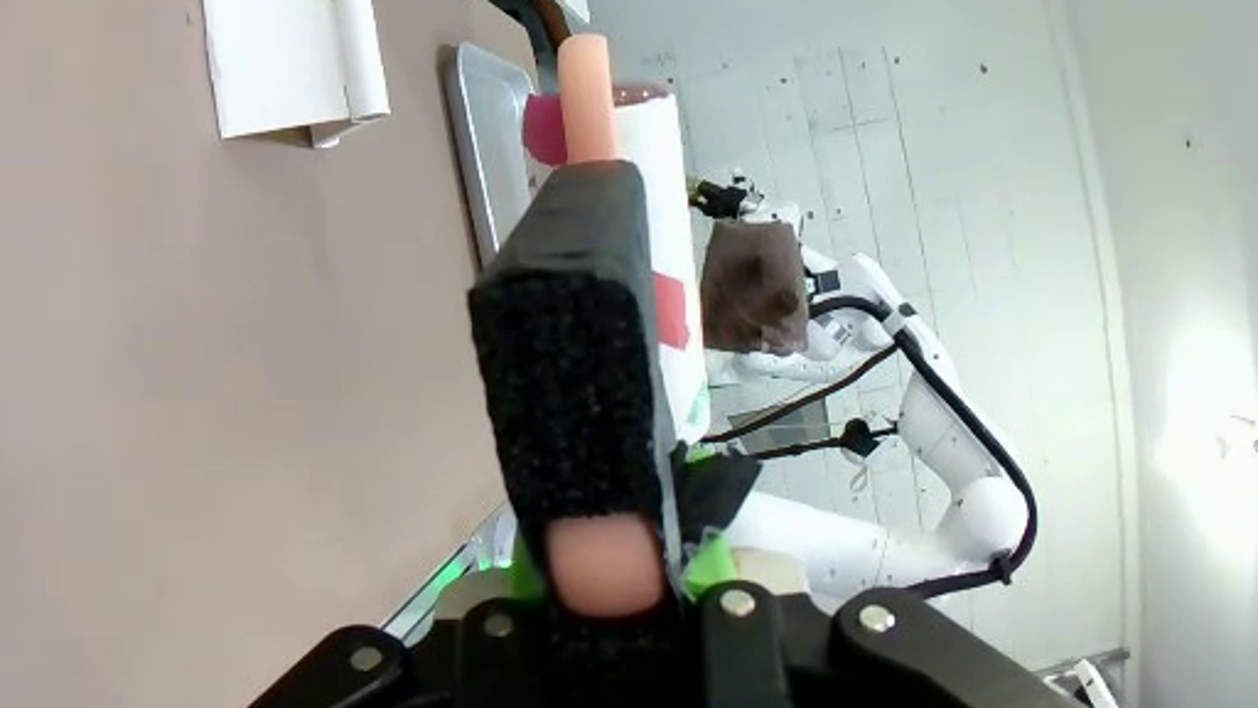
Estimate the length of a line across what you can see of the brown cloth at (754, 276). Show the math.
True size ≈ 14.3 cm
Edges: (754, 224), (754, 350)
Apparent size = 350 - 224 = 126 px
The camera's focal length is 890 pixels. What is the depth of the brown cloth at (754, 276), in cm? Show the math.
Distance = focal length · true size / apparent size = 890 · 14.3 / 126 = 101.0 cm
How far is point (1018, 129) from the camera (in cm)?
377.0
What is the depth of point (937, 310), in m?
3.911
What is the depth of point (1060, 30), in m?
3.657
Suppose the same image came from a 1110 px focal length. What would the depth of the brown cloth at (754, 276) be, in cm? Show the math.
Distance = focal length · true size / apparent size = 1110 · 14.3 / 126 = 126.0 cm
